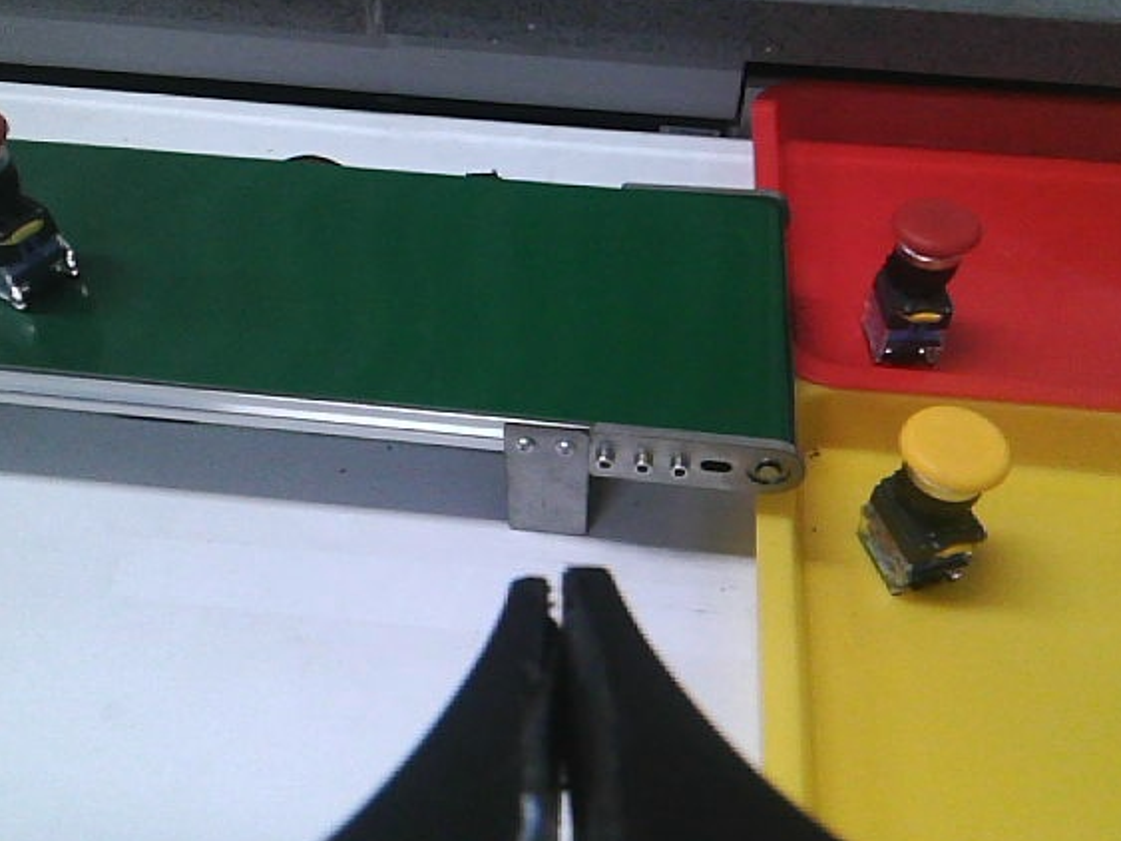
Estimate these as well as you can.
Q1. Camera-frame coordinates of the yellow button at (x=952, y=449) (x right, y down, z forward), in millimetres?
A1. (142, 24, 349)

